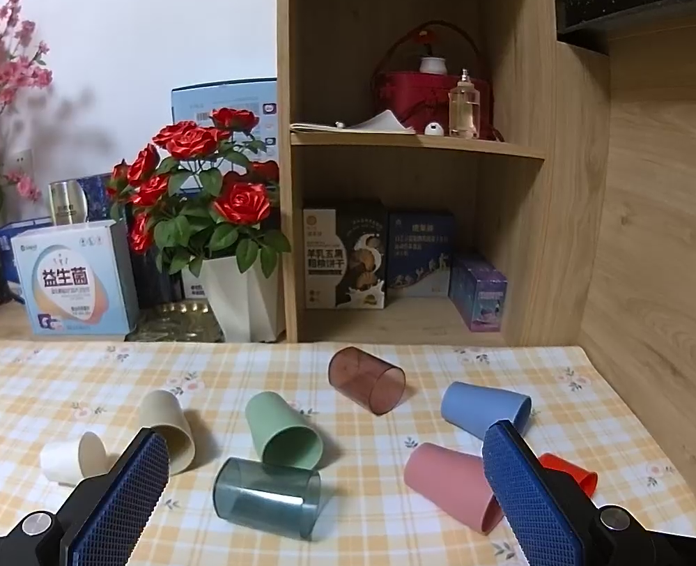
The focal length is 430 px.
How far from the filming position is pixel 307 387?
0.63m

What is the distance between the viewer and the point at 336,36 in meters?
0.86

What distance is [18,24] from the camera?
791mm

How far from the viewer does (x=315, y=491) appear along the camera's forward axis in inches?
15.05

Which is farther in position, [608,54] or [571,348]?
[571,348]

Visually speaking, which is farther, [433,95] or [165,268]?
[433,95]

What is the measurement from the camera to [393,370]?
56.2 cm

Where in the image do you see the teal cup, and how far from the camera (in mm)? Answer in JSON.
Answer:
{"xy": [268, 498], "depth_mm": 350}

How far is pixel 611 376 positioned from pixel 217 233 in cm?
68.8

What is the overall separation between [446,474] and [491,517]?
2.68 inches

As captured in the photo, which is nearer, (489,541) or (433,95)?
(489,541)

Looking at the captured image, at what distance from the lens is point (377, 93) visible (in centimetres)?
84.7

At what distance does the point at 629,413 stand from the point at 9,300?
4.985 feet

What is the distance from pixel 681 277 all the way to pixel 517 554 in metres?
0.42

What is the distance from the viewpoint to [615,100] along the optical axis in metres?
0.58

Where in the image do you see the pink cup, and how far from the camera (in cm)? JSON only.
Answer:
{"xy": [451, 486], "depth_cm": 37.6}

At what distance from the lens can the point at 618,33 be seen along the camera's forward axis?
512 millimetres

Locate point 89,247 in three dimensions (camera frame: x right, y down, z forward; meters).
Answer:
(-0.514, -0.080, 0.750)

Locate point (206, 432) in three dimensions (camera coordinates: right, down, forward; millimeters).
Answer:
(-183, 192, 513)
